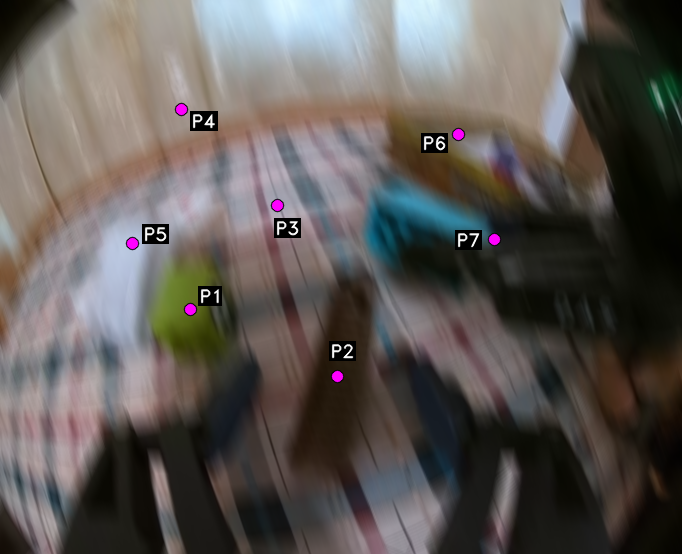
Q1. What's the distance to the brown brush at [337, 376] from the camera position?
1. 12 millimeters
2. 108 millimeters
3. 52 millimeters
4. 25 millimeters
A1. 2

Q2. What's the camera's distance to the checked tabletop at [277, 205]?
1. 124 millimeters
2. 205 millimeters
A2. 2

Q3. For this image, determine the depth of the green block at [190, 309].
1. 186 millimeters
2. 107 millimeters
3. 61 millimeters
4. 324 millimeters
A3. 2

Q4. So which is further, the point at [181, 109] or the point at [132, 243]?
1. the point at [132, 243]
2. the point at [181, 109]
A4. 2

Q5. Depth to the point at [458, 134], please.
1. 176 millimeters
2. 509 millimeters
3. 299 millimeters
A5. 3

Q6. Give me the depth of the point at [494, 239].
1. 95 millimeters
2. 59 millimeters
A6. 1

